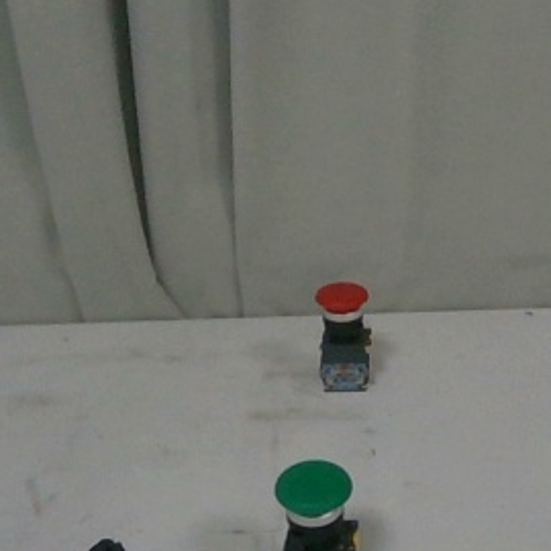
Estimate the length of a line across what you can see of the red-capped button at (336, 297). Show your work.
Real size: about 3.6 cm
Endpoints: (317, 297), (368, 297)
Size in pixels = 368 - 317 = 51 px
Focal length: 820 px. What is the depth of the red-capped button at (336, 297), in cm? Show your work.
Depth = focal length * real size / size in pixels = 820 * 3.6 / 51 = 57.9 cm
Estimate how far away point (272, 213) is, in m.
0.64
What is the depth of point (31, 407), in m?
0.60
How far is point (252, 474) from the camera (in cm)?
52.9
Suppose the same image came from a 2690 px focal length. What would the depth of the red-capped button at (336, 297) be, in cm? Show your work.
Depth = focal length * real size / size in pixels = 2690 * 3.6 / 51 = 189.9 cm
